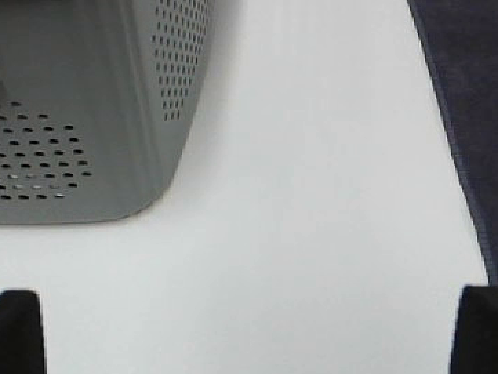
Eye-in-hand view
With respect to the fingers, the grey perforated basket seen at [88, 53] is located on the left.
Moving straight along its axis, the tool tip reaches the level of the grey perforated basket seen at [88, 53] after 21.8 centimetres.
